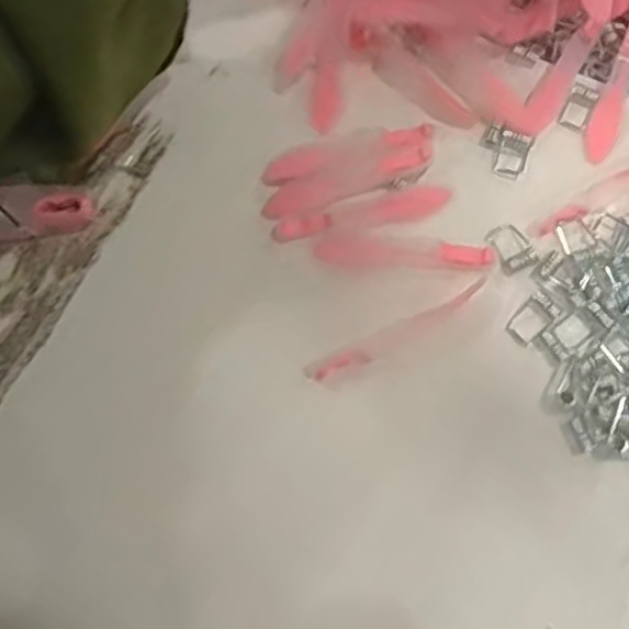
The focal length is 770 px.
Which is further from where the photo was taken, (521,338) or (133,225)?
(133,225)

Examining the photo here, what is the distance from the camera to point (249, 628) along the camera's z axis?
12.13 inches

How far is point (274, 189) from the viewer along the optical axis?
353 millimetres

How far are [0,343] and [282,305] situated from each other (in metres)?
0.120

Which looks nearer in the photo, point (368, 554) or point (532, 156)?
point (368, 554)

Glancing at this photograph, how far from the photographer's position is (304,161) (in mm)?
353

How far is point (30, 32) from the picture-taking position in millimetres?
269

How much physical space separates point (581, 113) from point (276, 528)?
22.4 cm

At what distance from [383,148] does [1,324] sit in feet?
0.594

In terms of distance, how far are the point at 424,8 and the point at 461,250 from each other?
12.0 centimetres

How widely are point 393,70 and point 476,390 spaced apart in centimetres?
15.9

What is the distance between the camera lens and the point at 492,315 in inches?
12.74

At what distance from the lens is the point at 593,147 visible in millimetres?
336

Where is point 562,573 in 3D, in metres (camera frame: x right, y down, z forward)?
(0.092, 0.092, 0.296)

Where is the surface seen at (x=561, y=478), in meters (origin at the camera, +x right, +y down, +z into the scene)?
(0.097, 0.061, 0.305)

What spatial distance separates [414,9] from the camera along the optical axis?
34.9cm

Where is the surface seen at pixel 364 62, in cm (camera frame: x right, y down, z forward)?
(2.5, -12.6, 36.8)

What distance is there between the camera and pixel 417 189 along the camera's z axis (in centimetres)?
34.4

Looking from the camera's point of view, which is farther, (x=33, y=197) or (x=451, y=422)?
(x=33, y=197)

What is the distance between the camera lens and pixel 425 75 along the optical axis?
0.361 metres

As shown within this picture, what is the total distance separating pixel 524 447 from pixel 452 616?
64 mm
